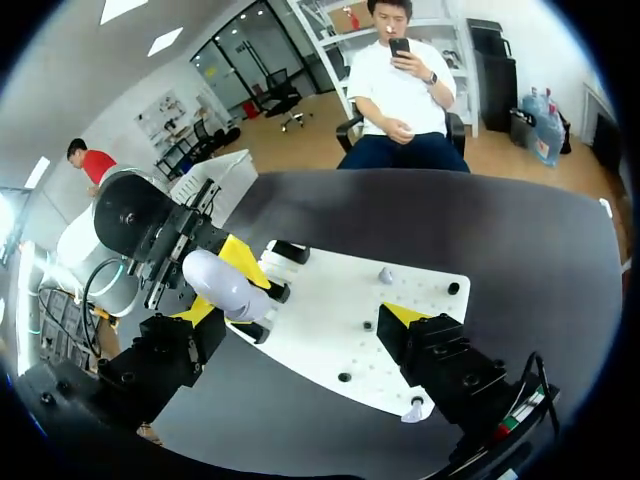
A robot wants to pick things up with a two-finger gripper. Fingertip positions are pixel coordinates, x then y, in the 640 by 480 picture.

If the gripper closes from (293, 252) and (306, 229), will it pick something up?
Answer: No

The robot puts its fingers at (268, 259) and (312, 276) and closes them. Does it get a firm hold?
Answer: No

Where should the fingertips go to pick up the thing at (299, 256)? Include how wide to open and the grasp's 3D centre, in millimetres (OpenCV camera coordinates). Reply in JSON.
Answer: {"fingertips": [[287, 268], [301, 243]], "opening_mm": 42, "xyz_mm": [-19, 32, 301]}

